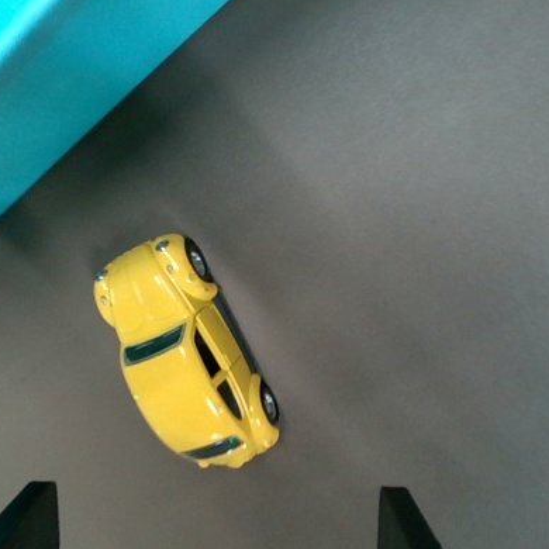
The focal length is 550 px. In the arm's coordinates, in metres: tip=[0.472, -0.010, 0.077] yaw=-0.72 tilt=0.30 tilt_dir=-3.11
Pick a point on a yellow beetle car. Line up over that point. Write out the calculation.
Yellow beetle car: at (200, 392)
Where the gripper would land: (264, 413)
Error right in the picture ≈ -0.021 m
Error up in the picture ≈ 0.016 m
Picture right, in the arm's axes = (cos(yaw), sin(yaw)) = (cos(-0.72), sin(-0.72)) = (0.752, -0.659)
Picture up, in the arm's axes = (-sin(yaw), cos(yaw)) = (0.659, 0.752)
Move = error right · picture right + error up · picture up = -0.021 · (0.752, -0.659) + 0.016 · (0.659, 0.752) = (-0.005, 0.026) m
Goal = tip + move = (0.472, -0.010) + (-0.005, 0.026) = (0.467, 0.016) m
Length of the move = √((-0.005)² + 0.026²) = 0.026 m
Lined up before the move (within 0.02 m)? 0.026 ≥ 0.02, so no
